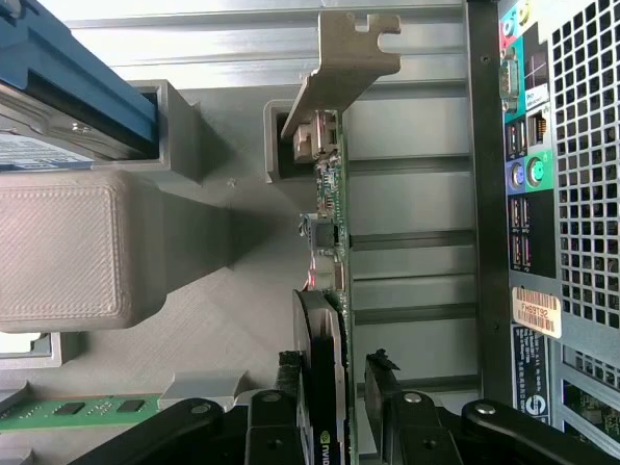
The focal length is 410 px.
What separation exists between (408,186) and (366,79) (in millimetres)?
123

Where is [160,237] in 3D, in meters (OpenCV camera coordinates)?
(-0.030, 0.001, 0.082)

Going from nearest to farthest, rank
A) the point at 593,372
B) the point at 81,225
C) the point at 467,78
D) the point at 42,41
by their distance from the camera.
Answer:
the point at 81,225, the point at 42,41, the point at 593,372, the point at 467,78

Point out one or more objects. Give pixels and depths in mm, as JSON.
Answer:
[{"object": "gpu", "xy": [336, 225], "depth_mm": 139}]

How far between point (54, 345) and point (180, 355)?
5.9 cm

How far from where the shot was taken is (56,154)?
6.24 inches

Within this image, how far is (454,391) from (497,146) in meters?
0.13

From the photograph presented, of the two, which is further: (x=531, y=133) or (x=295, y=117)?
(x=531, y=133)

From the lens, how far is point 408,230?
0.713ft

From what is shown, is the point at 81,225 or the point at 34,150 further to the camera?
the point at 34,150

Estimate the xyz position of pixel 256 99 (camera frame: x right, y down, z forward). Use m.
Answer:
(-0.027, -0.068, 0.212)

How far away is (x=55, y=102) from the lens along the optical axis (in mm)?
106

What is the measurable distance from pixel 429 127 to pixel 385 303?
9.6cm

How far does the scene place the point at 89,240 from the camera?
70 mm

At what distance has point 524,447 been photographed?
3.29 inches

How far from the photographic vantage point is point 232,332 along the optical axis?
0.697 ft

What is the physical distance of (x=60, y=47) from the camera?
104mm

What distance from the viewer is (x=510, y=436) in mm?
86
